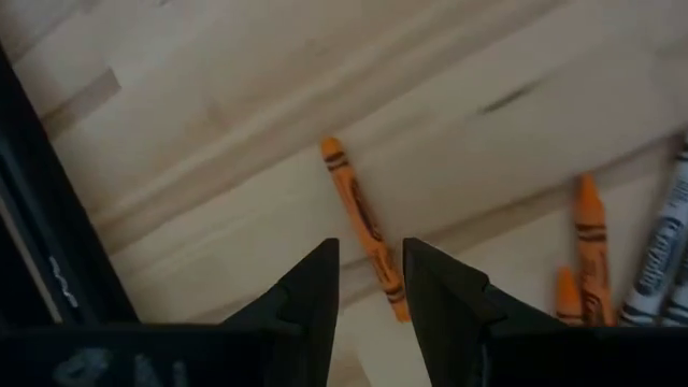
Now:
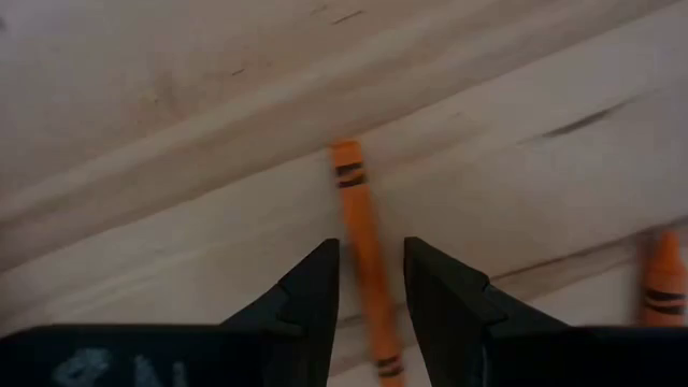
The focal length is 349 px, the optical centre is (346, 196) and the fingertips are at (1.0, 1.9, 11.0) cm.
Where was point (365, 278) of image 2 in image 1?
[360, 230]
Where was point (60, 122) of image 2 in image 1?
[151, 142]
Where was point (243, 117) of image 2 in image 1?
[263, 127]
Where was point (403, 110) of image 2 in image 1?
[370, 108]
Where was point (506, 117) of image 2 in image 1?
[449, 102]
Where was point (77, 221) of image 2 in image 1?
[166, 209]
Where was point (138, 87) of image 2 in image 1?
[195, 113]
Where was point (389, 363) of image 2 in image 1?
[395, 293]
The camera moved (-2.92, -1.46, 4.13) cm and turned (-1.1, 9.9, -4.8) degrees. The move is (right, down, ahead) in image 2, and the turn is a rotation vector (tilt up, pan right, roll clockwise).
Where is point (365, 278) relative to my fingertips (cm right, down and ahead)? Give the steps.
Same point in image 1: (360, 230)
Lens distortion: small
Corrected for the turn = (360, 230) rotated by (1.1, -9.9, 4.8) degrees = (297, 222)
Shift in x = 297 − 365 = -68 px
Pixels from centre = 297 − 346 = -49 px
Depth = (focal length × move right − pixels from centre × move ahead) ÷ shift = (349 × (-2.92) − (-49) × 4.13) ÷ (-68) = (-1019.08 − (-202.37)) ÷ (-68) = -816.71 ÷ (-68) = 12.0 cm
Right of the camera = (x − centre x) × depth ÷ focal length = (365 − 346) × 12.0 ÷ 349 = 0.7 cm
Down from the camera = (y − centre y) × depth ÷ focal length = (278 − 196) × 12.0 ÷ 349 = 2.8 cm
Offset = (right, down, depth) − fingertips = (0.7, 2.8, 12.0) − (1.0, 1.9, 11.0) = (-0.3, 0.9, 1.0) cm
Would closing now pinch that exact spot? maybe
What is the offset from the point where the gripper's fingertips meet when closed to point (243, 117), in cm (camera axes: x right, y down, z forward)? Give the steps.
Same point in image 1: (263, 127)
Lens distortion: small
Corrected for the turn = (263, 127) rotated by (1.1, -9.9, 4.8) degrees = (202, 106)
Shift in x = 202 − 243 = -41 px
Pixels from centre = 202 − 346 = -144 px
Depth = (focal length × move right − pixels from centre × move ahead) ÷ shift = (349 × (-2.92) − (-144) × 4.13) ÷ (-41) = (-1019.08 − (-594.72)) ÷ (-41) = -424.36 ÷ (-41) = 10.4 cm
Right of the camera = (x − centre x) × depth ÷ focal length = (243 − 346) × 10.4 ÷ 349 = -3.1 cm
Down from the camera = (y − centre y) × depth ÷ focal length = (117 − 196) × 10.4 ÷ 349 = -2.4 cm
Offset = (right, down, depth) − fingertips = (-3.1, -2.4, 10.4) − (1.0, 1.9, 11.0) = (-4.1, -4.3, -0.6) cm
Would closing now pinch that exact spot? no
